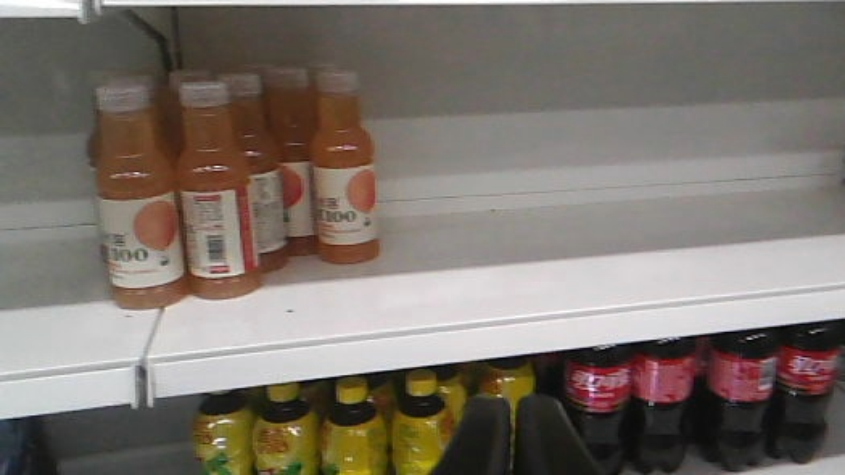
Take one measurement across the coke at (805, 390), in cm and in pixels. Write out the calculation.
Real span ≈ 6.9 cm
Edges: (776, 385), (830, 395)
Span in the image = √((830 − 776)² + (395 − 385)²) = 55 px
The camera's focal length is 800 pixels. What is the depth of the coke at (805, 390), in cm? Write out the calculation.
Distance = focal length × real span ÷ span in the image = 800 × 6.9 ÷ 55 = 100.4 cm
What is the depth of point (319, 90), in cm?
79.5
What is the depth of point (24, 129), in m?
0.866
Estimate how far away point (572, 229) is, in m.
0.957
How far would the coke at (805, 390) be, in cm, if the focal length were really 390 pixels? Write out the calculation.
Distance = focal length × real span ÷ span in the image = 390 × 6.9 ÷ 55 = 48.9 cm
